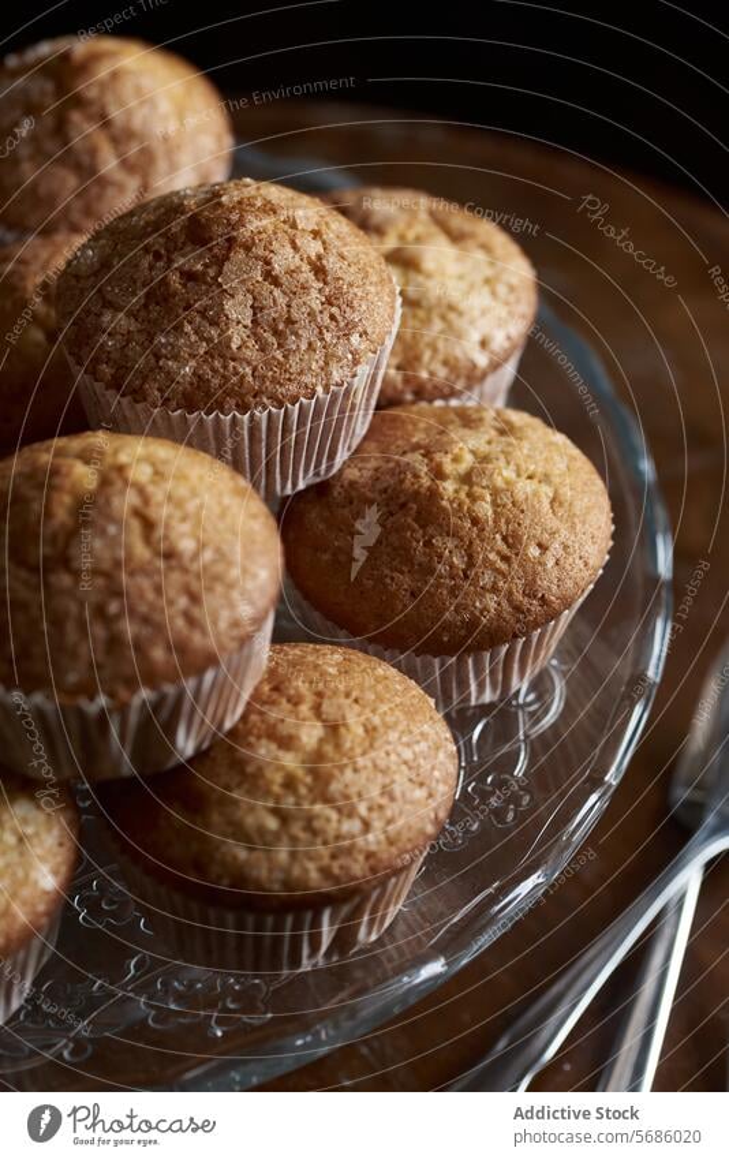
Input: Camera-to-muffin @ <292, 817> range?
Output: The z-distance from the camera to the muffin @ <292, 817> is 356 mm.
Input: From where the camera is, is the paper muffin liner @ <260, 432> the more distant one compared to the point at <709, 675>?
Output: No.
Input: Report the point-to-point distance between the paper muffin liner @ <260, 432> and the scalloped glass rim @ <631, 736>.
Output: The scalloped glass rim @ <631, 736> lies at a distance from the paper muffin liner @ <260, 432> of about 102 mm.
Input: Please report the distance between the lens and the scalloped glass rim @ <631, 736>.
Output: The distance from the camera to the scalloped glass rim @ <631, 736> is 415 mm.
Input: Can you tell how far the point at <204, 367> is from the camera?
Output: The camera is separated from the point at <204, 367> by 381 mm.
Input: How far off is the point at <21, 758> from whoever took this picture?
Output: Measured from the camera, the point at <21, 758> is 355 mm away.
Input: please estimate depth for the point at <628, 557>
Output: In camera coordinates, the point at <628, 557> has a depth of 452 mm.
